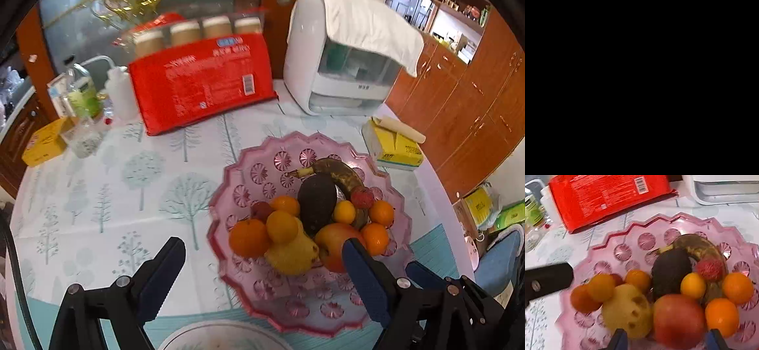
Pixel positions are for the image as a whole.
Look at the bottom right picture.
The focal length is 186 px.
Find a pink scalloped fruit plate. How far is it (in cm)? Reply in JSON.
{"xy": [617, 248], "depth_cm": 29.0}
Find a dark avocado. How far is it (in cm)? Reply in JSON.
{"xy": [671, 271], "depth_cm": 24.4}
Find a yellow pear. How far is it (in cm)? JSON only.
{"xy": [627, 311], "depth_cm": 20.4}
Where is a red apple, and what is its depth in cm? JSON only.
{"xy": [678, 320], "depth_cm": 19.0}
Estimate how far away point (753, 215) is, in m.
0.363
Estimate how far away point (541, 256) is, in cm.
41.3
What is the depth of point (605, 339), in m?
0.226
